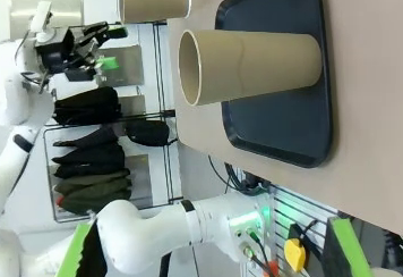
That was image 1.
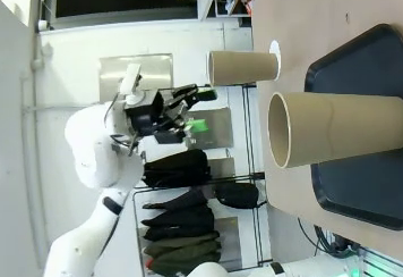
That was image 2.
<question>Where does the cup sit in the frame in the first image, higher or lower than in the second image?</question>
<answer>higher</answer>
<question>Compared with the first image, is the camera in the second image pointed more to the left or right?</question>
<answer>left</answer>
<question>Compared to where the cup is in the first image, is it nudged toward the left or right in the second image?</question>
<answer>right</answer>
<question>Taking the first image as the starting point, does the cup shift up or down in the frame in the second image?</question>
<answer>down</answer>
